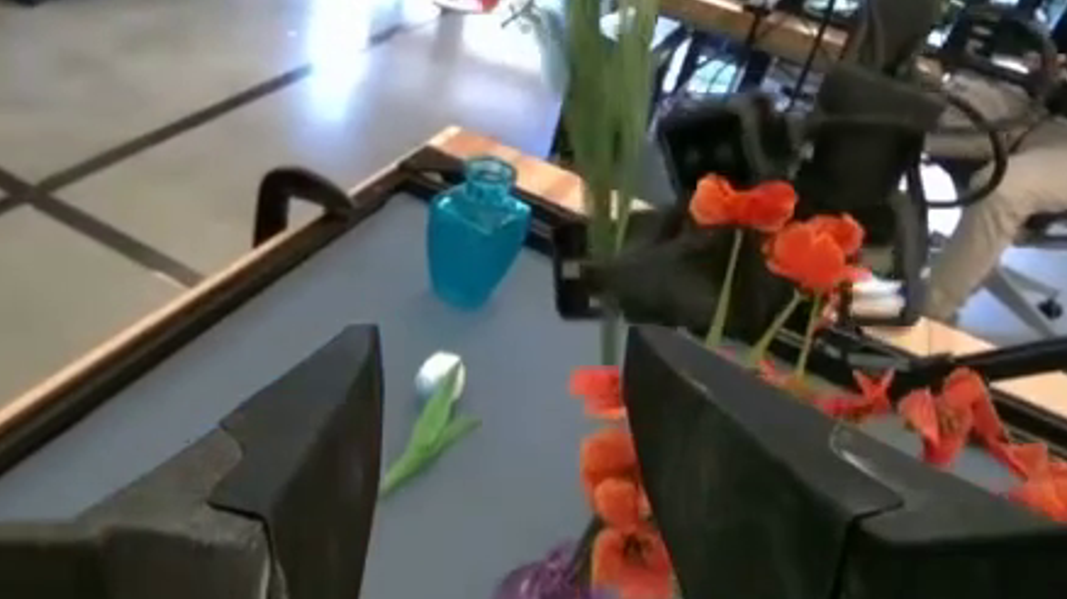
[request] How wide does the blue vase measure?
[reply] Probably around 8.5 cm.
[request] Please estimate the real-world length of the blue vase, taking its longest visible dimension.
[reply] 13.3 cm or so.
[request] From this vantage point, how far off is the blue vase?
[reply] About 66.3 cm.
